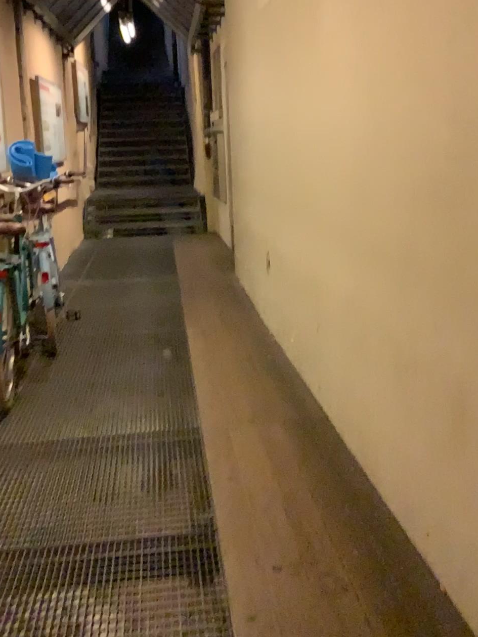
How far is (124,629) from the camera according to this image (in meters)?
2.27

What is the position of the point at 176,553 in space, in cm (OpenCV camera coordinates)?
(-20, 74, 264)

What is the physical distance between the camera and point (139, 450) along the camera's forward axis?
3.51 m

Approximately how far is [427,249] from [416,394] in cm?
46

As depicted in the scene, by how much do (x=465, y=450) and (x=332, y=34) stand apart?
1.84 metres

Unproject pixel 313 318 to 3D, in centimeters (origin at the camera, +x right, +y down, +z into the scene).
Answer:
(36, 0, 390)

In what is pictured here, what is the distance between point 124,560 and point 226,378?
1.97 metres

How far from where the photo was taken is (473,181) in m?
1.92

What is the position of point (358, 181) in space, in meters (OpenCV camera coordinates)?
(0.44, -0.50, 2.94)

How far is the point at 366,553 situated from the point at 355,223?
1.18 m

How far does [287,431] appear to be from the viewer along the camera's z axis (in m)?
3.67

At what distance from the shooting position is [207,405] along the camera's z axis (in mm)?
4078

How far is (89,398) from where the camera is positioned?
14.0ft

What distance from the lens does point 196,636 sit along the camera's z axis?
2.22m

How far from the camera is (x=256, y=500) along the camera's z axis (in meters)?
2.99

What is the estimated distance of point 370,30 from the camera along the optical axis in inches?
104
